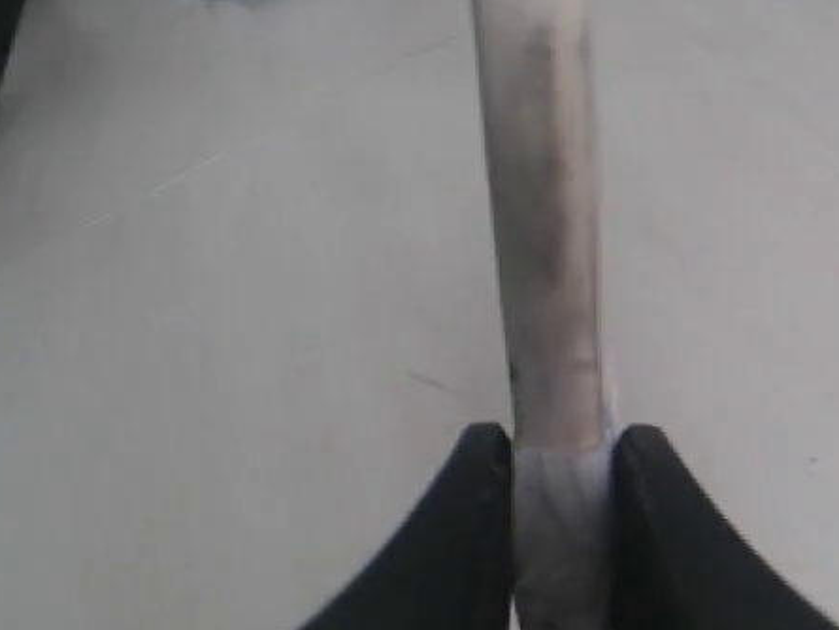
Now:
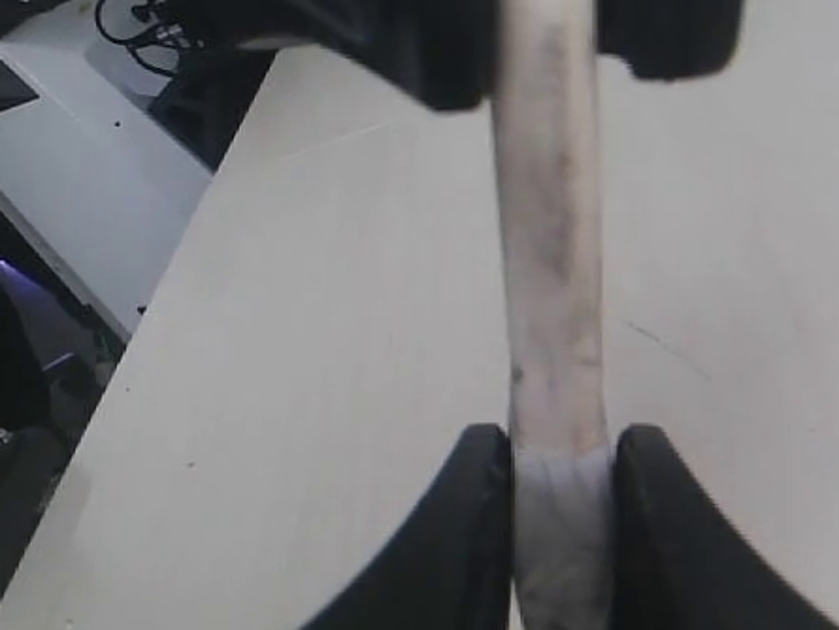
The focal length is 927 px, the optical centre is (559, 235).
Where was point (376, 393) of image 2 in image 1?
[173, 502]
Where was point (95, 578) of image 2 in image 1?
out of view
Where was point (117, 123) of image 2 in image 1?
out of view
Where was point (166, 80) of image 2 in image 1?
out of view
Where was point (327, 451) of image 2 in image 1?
[130, 577]
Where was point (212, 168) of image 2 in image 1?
out of view
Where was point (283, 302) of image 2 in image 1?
[53, 424]
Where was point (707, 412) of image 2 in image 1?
hidden
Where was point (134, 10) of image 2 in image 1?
out of view
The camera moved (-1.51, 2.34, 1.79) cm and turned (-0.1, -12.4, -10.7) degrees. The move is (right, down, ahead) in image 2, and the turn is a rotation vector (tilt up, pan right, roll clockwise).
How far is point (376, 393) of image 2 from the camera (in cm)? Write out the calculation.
Match in image 1: (173, 502)
Lens distortion: small
Corrected for the turn = (173, 502) rotated by (0.1, 12.4, 10.7) degrees = (352, 429)
Disparity in y = 429 - 393 = 36 px
Pixels from centre = 429 - 235 = 194 px
Depth = (focal length · move down - pixels from centre · move ahead) / disparity = (927 · 2.34 - 194 · 1.79) / 36 = (2169.18 - 347.26) / 36 = 1821.92 / 36 = 50.6 cm
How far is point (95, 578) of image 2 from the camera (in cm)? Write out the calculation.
Match in image 1: out of view, so can't triangulate
Depth ≈ 46.1 cm
